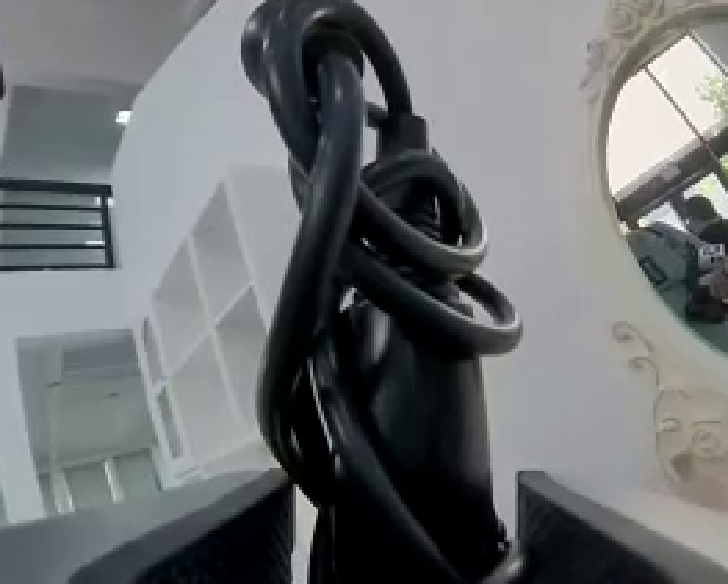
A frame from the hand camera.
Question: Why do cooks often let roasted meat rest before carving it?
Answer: Resting helps the meat keep more of its juices when it is cut.

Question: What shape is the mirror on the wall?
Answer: Oval or rounded

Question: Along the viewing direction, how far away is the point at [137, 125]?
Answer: 103.0 inches

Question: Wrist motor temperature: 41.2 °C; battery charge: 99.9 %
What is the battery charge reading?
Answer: The battery charge is 99.9 %.

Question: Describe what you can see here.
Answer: A dark, glossy object wrapped in loops of thick cable stands between two black gripper jaws, with white walls, shelving and an ornate mirror behind it.

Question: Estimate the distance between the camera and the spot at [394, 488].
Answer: 3.8 inches

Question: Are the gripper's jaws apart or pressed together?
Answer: Apart

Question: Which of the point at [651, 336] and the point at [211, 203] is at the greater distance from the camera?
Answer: the point at [211, 203]

